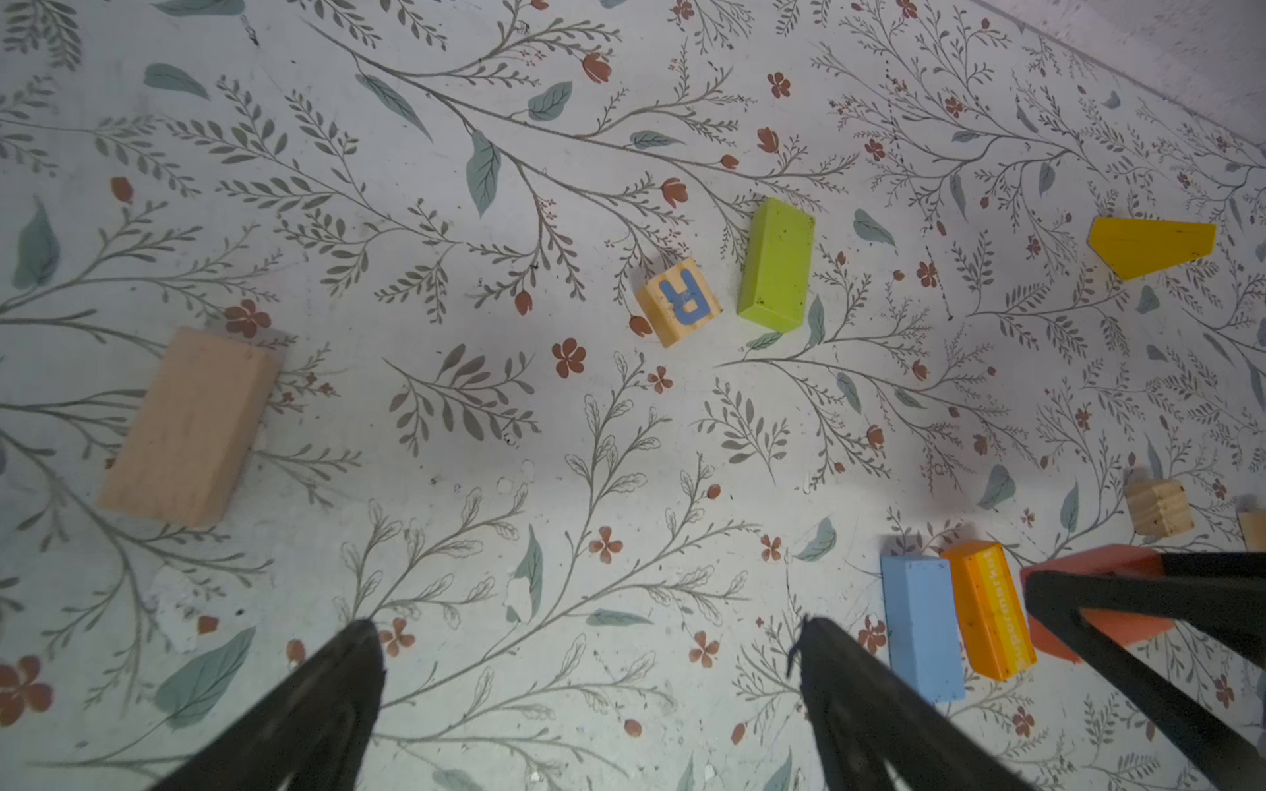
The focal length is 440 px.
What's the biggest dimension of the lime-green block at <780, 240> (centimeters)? 6.4
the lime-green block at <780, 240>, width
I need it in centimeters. 3.4
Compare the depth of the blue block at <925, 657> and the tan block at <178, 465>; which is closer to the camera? tan block
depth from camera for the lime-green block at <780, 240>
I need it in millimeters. 232
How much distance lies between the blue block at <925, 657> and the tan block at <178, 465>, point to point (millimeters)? 316
